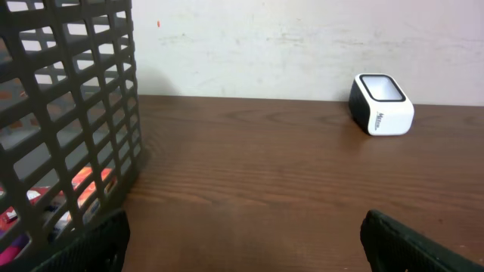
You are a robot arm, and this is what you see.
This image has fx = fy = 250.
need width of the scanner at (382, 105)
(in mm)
Around 119 millimetres across.
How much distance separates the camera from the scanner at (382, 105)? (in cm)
Roughly 44.6 centimetres from the viewpoint.
